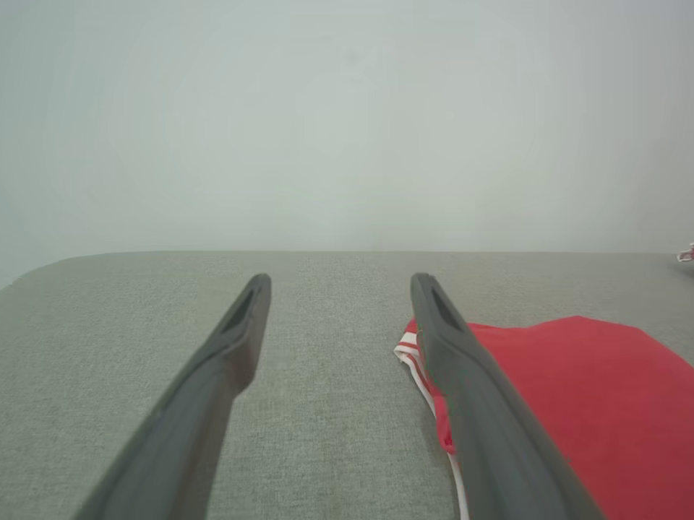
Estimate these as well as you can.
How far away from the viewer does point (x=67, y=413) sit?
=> 22.0 cm
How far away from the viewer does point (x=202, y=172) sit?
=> 57.3 cm
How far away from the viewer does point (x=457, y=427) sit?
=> 7.6 cm
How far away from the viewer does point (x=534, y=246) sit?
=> 71.0 cm
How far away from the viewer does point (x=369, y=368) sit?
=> 26.6 cm
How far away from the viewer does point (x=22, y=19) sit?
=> 45.6 cm
